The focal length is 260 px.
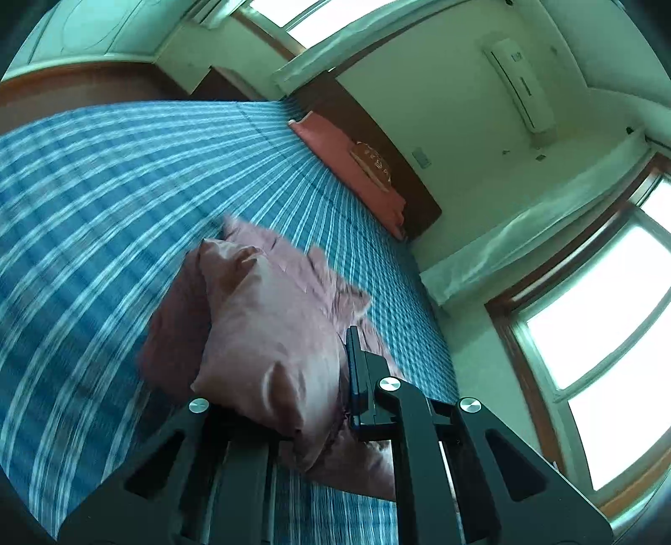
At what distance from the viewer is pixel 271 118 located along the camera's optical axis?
1.079 meters

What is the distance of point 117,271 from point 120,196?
0.125 metres

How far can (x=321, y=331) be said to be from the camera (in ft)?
0.333

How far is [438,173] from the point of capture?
76.19 inches

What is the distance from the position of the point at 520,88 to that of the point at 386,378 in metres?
2.420

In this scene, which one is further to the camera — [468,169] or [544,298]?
[468,169]

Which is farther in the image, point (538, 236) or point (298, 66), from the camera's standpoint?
point (298, 66)

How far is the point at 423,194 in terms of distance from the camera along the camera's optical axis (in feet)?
6.457

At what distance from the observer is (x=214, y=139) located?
0.554 meters

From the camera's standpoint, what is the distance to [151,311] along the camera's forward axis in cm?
23.5

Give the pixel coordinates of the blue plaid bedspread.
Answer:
(105, 189)

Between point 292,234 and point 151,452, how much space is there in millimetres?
613

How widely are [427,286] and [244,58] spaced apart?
2.045 m

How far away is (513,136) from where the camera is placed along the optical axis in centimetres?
163.0

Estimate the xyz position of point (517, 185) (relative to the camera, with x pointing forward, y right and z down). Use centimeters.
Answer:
(156.9, 142.4, -68.9)

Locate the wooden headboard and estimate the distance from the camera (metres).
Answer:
(415, 197), 1.973 metres

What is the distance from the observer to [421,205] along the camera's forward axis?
79.01 inches

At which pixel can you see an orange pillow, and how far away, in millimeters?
(348,164), 1472 millimeters

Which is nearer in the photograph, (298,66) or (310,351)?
(310,351)

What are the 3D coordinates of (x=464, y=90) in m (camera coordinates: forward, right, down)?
(1.491, 1.035, -1.460)

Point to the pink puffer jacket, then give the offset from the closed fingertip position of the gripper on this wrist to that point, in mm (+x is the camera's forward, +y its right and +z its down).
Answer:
[269,327], offset (-48, -21, -17)
